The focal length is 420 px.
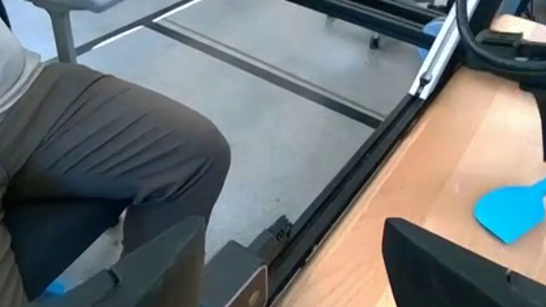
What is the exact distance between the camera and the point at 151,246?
8.2cm

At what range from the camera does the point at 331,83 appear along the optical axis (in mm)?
1973

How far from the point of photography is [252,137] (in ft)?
5.378

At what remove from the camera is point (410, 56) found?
2.222 m

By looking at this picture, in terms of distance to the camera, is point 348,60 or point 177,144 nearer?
point 177,144

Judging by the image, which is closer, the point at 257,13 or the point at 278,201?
the point at 278,201

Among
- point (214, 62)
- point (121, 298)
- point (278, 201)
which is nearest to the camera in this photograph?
point (121, 298)

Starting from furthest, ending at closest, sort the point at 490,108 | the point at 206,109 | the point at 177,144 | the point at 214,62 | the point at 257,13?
1. the point at 257,13
2. the point at 214,62
3. the point at 206,109
4. the point at 177,144
5. the point at 490,108

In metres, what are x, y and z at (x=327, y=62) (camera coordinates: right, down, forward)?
(0.266, -0.447, 2.099)

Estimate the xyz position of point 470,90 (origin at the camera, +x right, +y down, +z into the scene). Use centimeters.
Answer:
(21.7, -7.0, 47.2)

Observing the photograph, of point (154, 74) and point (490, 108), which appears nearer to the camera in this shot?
point (490, 108)

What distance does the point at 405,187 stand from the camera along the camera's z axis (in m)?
0.353

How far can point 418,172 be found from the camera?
0.367 meters

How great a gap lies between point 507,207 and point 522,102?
176 millimetres

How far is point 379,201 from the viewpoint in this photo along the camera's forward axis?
340 millimetres

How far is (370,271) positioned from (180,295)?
9.11 inches

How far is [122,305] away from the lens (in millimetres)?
60

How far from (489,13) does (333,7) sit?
0.196 meters

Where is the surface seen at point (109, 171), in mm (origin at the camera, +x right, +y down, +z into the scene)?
(-209, 23, 531)

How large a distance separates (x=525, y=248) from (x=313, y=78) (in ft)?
5.664

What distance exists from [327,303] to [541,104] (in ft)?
0.748

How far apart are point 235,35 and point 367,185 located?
2.018 meters

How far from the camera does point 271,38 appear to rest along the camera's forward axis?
2.247m
